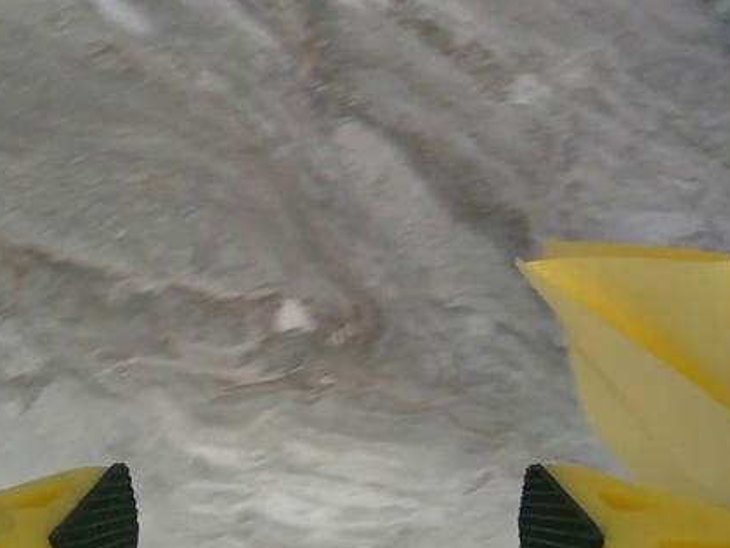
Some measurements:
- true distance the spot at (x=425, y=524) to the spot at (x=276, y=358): 12.2 centimetres
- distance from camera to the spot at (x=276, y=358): 34.0 centimetres
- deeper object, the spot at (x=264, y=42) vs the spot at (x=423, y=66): the spot at (x=423, y=66)
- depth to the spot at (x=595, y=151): 55.9 centimetres
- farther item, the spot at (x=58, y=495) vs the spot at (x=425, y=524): the spot at (x=425, y=524)
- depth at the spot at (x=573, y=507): 7.9 centimetres
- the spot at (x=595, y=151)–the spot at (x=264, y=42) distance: 30.2 centimetres
